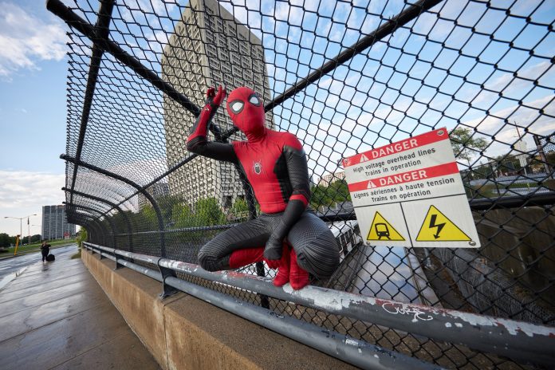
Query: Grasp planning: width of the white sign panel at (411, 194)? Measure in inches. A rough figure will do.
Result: 23 in
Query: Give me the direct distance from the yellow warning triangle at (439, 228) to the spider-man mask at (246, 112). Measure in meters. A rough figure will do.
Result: 1.00 m
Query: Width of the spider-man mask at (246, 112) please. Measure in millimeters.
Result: 170 mm
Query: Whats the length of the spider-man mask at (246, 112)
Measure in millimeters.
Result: 273 mm
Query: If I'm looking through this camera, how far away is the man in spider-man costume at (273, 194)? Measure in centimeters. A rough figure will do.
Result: 135 cm
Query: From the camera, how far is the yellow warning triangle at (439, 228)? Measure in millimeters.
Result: 1122 mm
